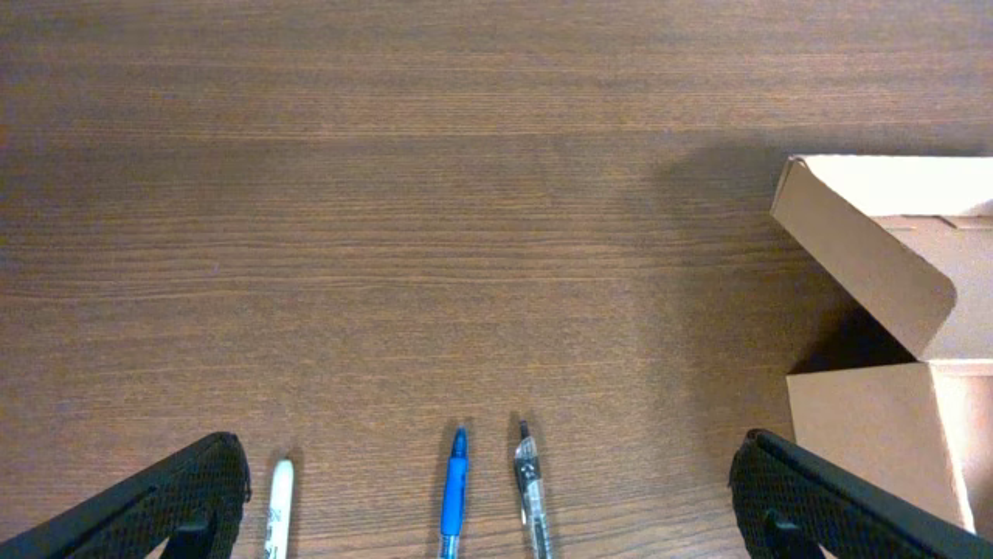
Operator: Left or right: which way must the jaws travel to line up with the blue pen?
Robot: left
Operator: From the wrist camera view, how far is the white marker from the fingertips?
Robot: 237 mm
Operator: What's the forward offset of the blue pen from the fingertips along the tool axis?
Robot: 125 mm
